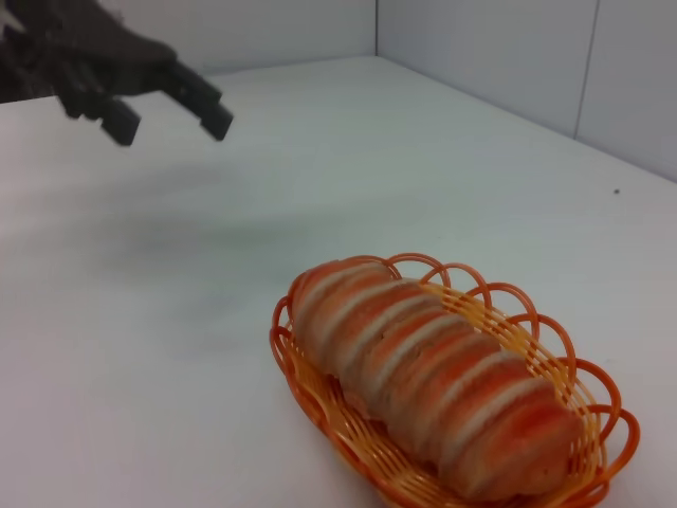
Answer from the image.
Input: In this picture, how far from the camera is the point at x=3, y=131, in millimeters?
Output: 700 millimeters
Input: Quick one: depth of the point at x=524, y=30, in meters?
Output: 0.661 meters
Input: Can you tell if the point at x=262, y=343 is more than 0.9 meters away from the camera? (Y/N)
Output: N
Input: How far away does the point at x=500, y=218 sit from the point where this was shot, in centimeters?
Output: 48.7 centimeters
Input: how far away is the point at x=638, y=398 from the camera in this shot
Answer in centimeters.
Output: 31.4 centimeters
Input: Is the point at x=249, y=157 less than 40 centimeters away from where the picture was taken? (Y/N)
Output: N
